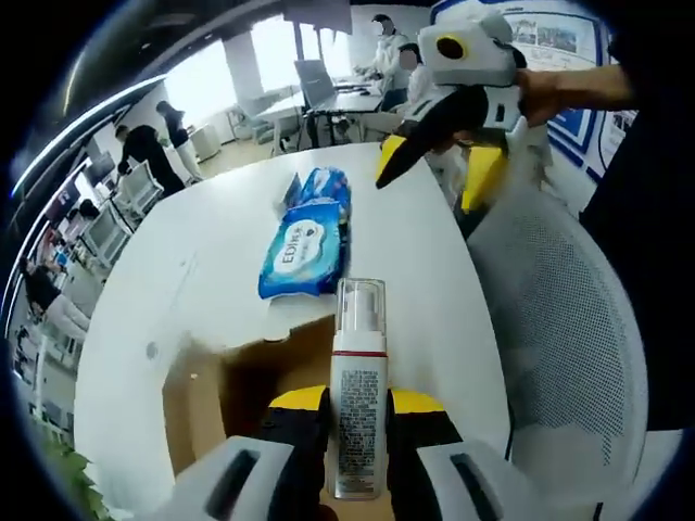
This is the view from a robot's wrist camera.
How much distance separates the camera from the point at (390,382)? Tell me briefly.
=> Roughly 9.9 in from the viewpoint.
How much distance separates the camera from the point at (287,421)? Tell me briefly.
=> Roughly 2.8 in from the viewpoint.
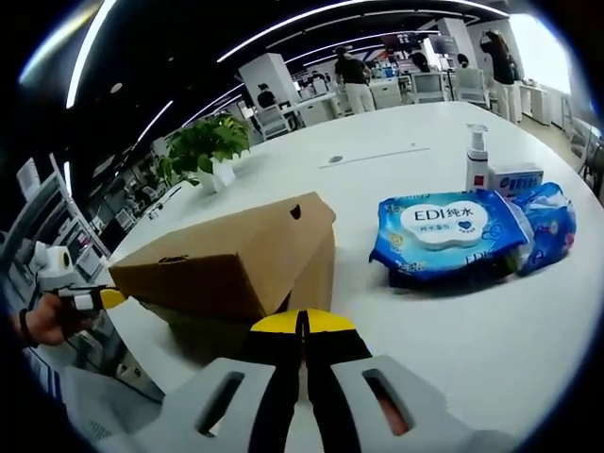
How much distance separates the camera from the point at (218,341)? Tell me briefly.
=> Roughly 8.4 in from the viewpoint.
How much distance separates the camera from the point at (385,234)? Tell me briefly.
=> Roughly 7.9 in from the viewpoint.
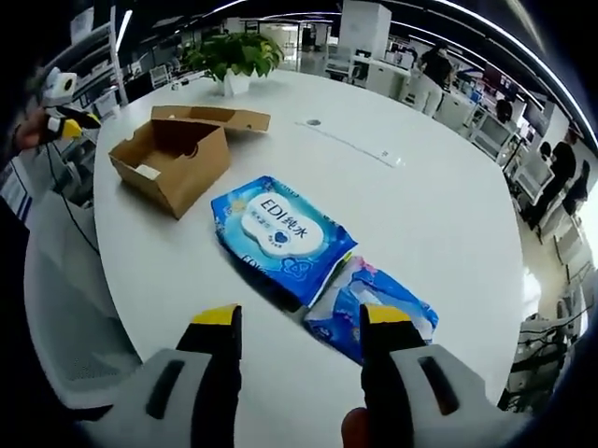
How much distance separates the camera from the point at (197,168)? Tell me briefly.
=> Roughly 11.1 in from the viewpoint.
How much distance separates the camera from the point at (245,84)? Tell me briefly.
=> Roughly 25.9 in from the viewpoint.
